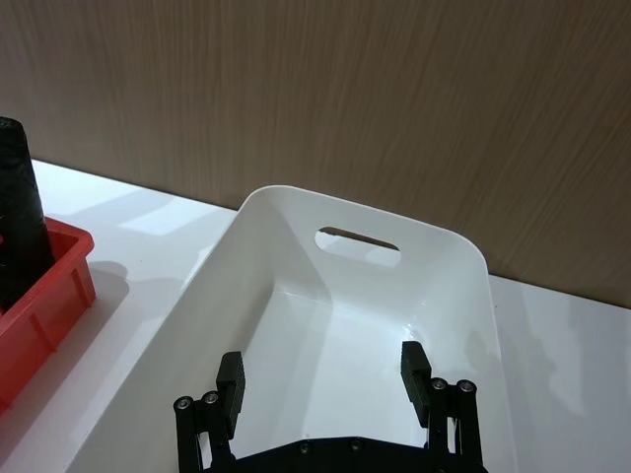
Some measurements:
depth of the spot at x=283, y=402 12.3 in
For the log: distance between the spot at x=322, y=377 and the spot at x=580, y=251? 12.1 in
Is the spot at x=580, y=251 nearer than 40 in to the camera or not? yes
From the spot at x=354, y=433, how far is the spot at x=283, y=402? 2.4 in
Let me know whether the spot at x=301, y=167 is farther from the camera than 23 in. no
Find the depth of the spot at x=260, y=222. 13.2 in
